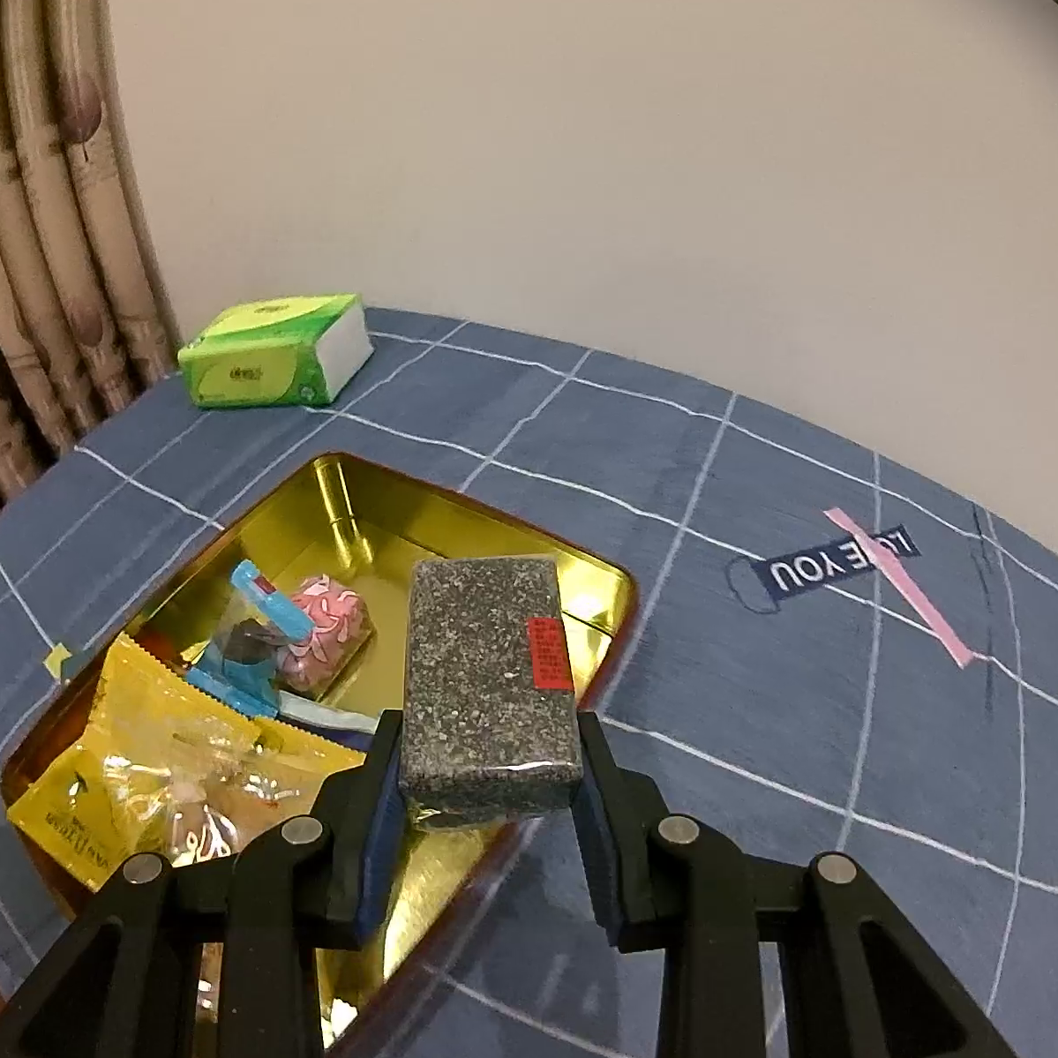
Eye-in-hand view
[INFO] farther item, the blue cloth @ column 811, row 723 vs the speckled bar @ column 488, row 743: The blue cloth.
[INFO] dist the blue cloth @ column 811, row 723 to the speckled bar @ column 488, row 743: 7 in.
